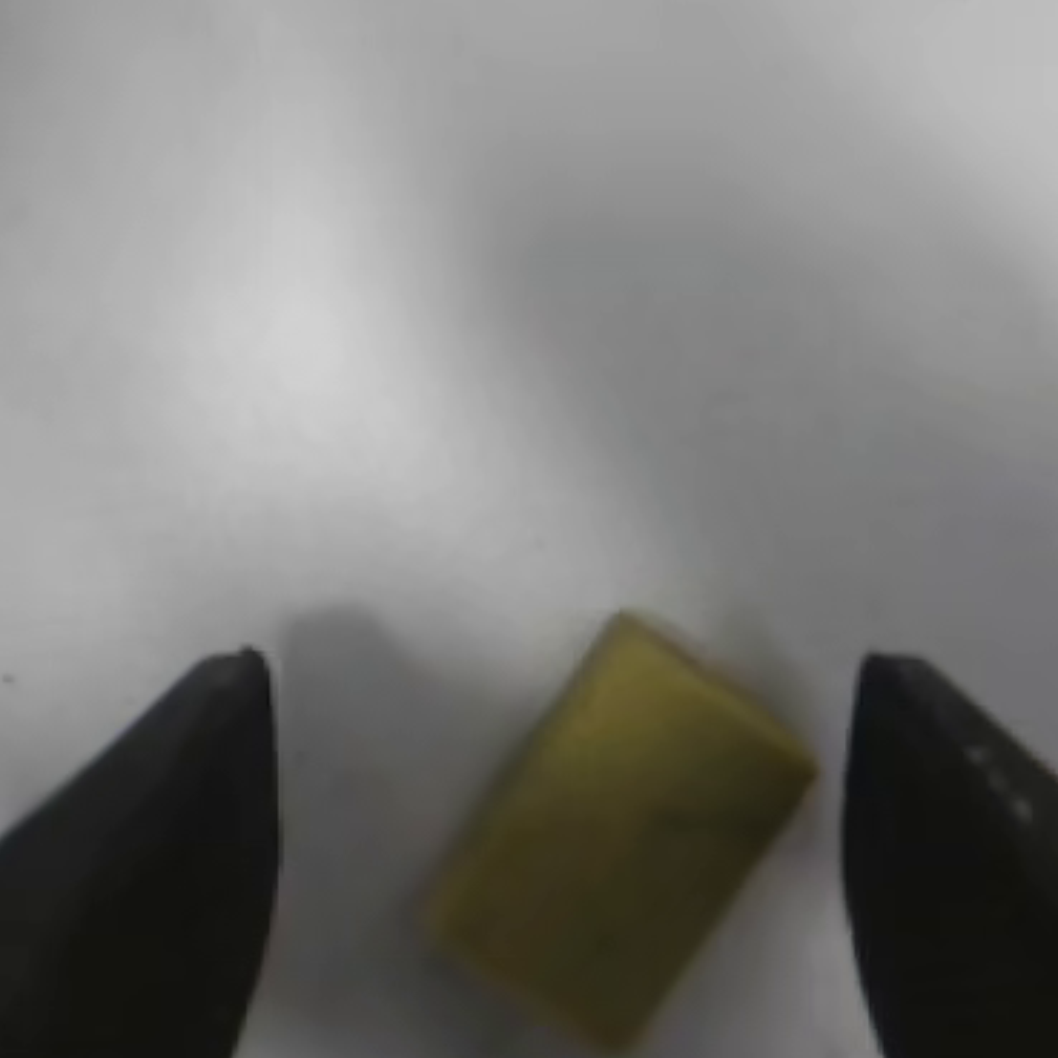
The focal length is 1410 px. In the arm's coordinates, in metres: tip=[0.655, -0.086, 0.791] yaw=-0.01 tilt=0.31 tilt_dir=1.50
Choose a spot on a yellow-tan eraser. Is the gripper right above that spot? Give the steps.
Yellow-tan eraser: at (620, 832)
Where the gripper would land: (556, 754)
Gap right in the picture ≈ 0.005 m
Gap up in the picture ≈ -0.007 m
Picture right, in the arm's axes = (cos(yaw), sin(yaw)) = (cos(-0.01), sin(-0.01)) = (1.000, -0.010)
Picture up, in the arm's axes = (-sin(yaw), cos(yaw)) = (0.010, 1.000)
Move = gap right · picture right + gap up · picture up = 0.005 · (1.000, -0.010) + (-0.007) · (0.010, 1.000) = (0.005, -0.007) m
Goal = tip + move = (0.655, -0.086) + (0.005, -0.007) = (0.660, -0.093) m
Distance to move = √(0.005² + (-0.007)²) = 0.009 m
Lined up (within 0.02 m)? 0.009 < 0.02, so yes
